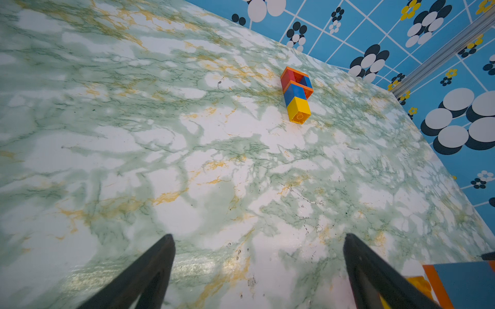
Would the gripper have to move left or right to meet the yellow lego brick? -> Right
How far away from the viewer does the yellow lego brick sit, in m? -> About 0.346 meters
